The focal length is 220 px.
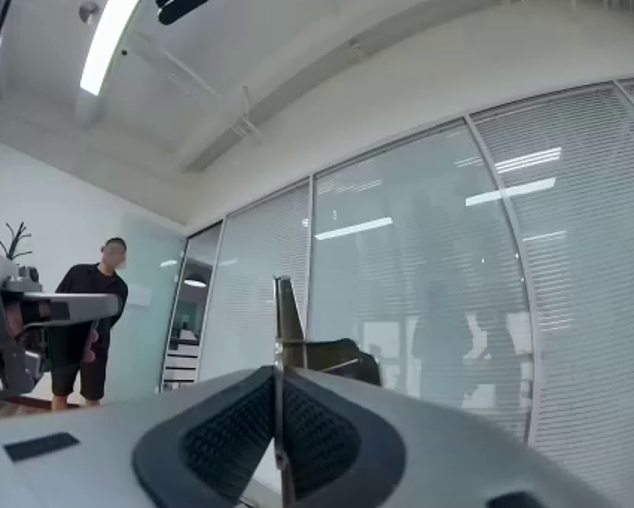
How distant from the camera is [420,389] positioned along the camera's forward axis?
2.801 ft

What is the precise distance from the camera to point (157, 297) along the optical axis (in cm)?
215.9

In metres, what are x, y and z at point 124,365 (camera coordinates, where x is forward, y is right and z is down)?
(1.677, -1.994, 1.206)

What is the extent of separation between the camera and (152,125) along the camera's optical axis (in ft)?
7.114

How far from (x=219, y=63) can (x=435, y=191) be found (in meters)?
2.207

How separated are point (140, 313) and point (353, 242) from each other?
2.356 m

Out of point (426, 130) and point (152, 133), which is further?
point (152, 133)

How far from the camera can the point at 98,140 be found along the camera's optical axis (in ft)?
6.089

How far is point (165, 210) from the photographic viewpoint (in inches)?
99.48

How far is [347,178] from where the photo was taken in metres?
1.477

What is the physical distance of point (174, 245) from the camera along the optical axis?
2494 mm

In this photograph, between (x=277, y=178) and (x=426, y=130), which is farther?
(x=277, y=178)

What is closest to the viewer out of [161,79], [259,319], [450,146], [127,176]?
[450,146]

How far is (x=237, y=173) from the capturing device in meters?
2.389

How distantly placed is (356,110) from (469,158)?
982mm

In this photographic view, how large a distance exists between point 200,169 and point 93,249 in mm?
1970

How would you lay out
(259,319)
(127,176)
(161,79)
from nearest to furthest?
1. (259,319)
2. (161,79)
3. (127,176)

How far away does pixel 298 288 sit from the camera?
137.3 cm

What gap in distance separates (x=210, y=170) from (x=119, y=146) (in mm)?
1315

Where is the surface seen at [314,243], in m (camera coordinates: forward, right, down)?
(1.438, -0.013, -0.067)

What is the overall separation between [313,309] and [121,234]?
2.348 meters

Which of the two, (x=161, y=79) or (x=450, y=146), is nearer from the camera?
(x=450, y=146)

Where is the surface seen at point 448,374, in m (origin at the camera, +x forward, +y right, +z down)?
(0.822, 0.559, 0.483)
